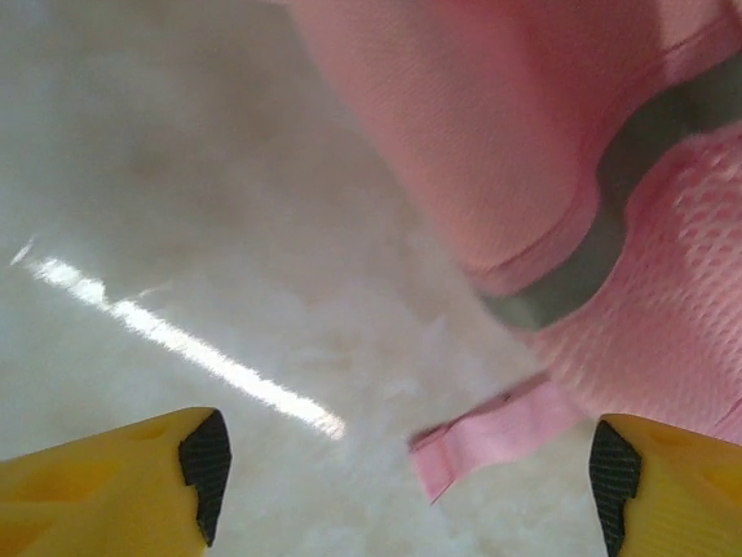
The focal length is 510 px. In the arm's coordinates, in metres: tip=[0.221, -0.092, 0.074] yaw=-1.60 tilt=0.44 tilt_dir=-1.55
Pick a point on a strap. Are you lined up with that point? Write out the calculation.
Strap: pixel (526, 415)
Where the gripper would land: (327, 285)
Gap right in the picture ≈ 0.071 m
Gap up in the picture ≈ -0.071 m
Picture right, in the arm's axes = (cos(yaw), sin(yaw)) = (cos(-1.60), sin(-1.60)) = (-0.029, -1.000)
Picture up, in the arm's axes = (-sin(yaw), cos(yaw)) = (1.000, -0.029)
Move = gap right × picture right + gap up × picture up = 0.071 × (-0.029, -1.000) + (-0.071) × (1.000, -0.029) = (-0.073, -0.069) m
Target = tip + move = (0.221, -0.092) + (-0.073, -0.069) = (0.148, -0.161) m
Distance to move = √((-0.073)² + (-0.069)²) = 0.100 m
Lined up (within 0.02 m)? 0.100 ≥ 0.02, so no
